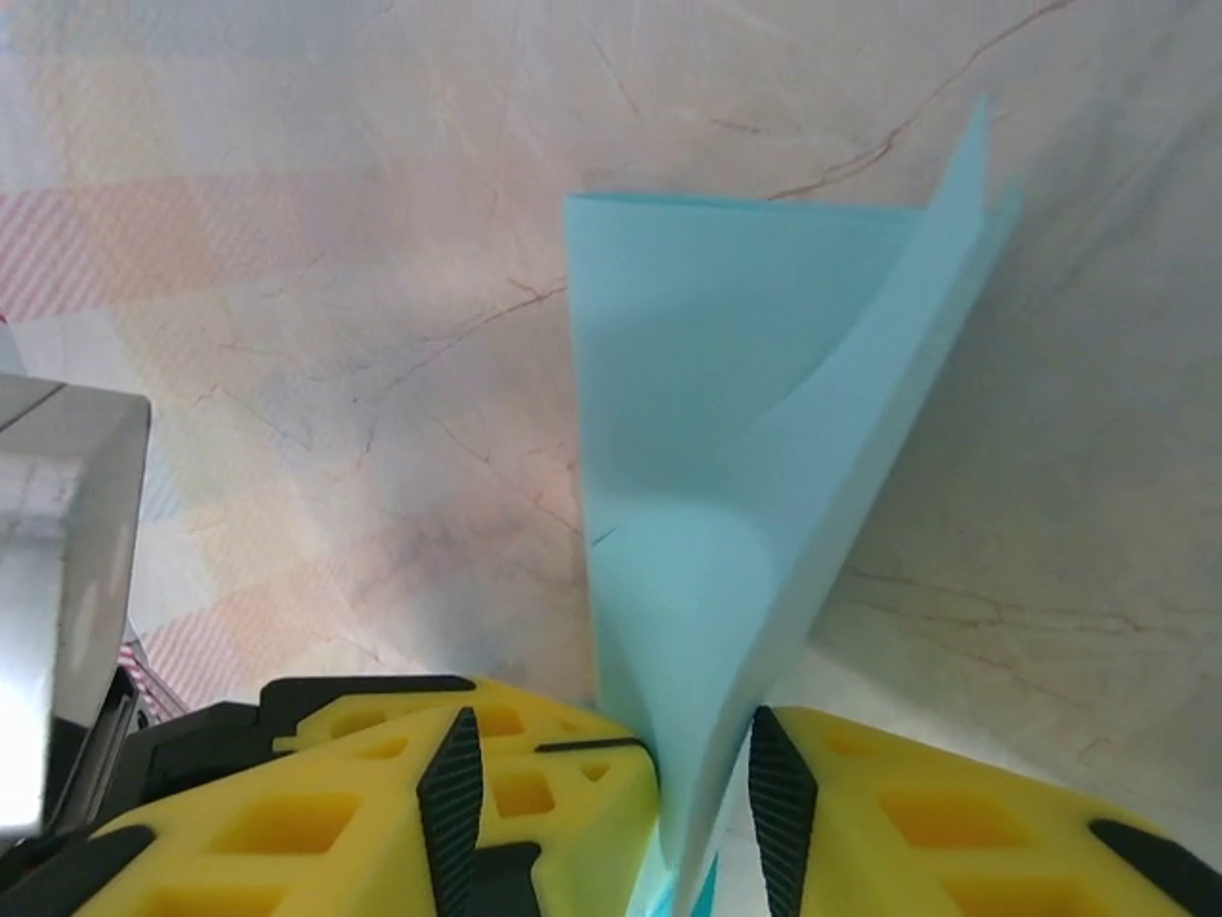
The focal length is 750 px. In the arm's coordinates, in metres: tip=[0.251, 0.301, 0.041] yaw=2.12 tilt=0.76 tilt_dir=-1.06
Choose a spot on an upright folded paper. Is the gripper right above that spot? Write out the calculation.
Upright folded paper: pixel (745, 440)
Going straight down, the gripper lands at: (751, 632)
Gap right in the image ≈ -0.004 m
Gap up in the image ≈ 0.030 m
Image right, in the arm's axes = (cos(yaw), sin(yaw)) = (cos(2.12), sin(2.12)) = (-0.522, 0.853)
Image up, in the arm's axes = (-sin(yaw), cos(yaw)) = (-0.853, -0.522)
Move = gap right · image right + gap up · image up = -0.004 · (-0.522, 0.853) + 0.030 · (-0.853, -0.522) = (-0.024, -0.019) m
New position = tip + move = (0.251, 0.301) + (-0.024, -0.019) = (0.227, 0.282) m
Distance to move = √((-0.024)² + (-0.019)²) = 0.031 m
Lined up (within 0.02 m)? 0.031 ≥ 0.02, so no
